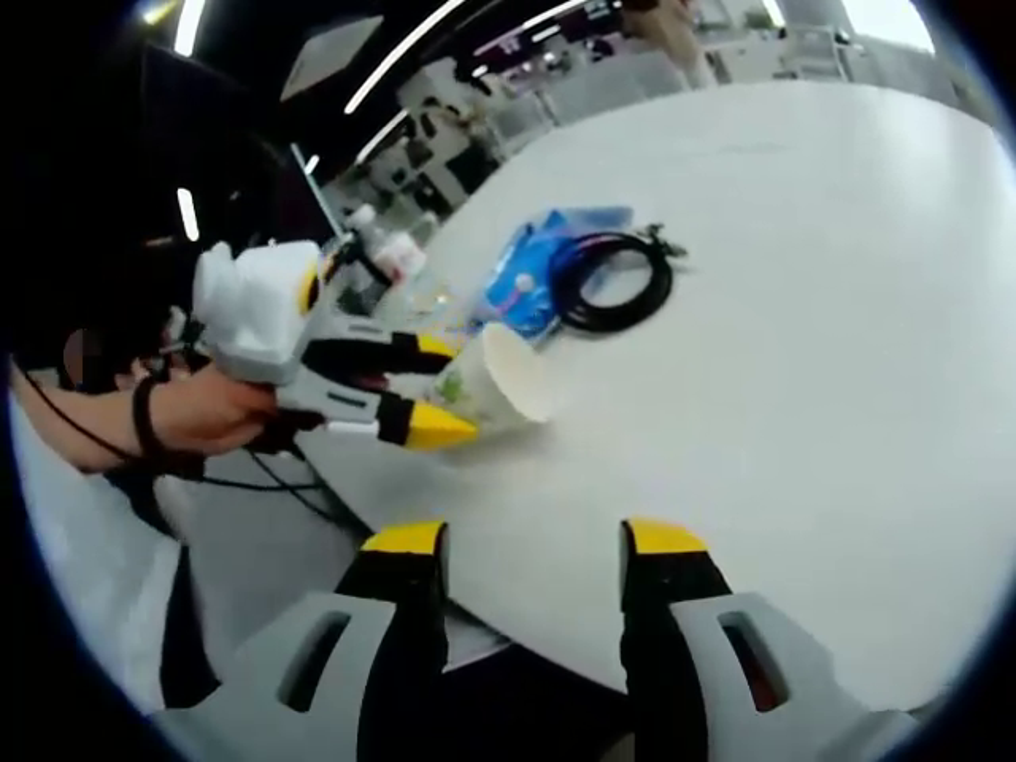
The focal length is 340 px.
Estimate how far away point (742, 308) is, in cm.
19.5
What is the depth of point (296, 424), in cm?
16.8
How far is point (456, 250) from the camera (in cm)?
57.7
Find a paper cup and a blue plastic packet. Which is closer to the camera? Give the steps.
Paper cup: pixel (496, 384), depth ≈ 19.8 cm
Blue plastic packet: pixel (516, 300), depth ≈ 30.2 cm
Depths: 19.8 < 30.2
Closer to the camera: paper cup
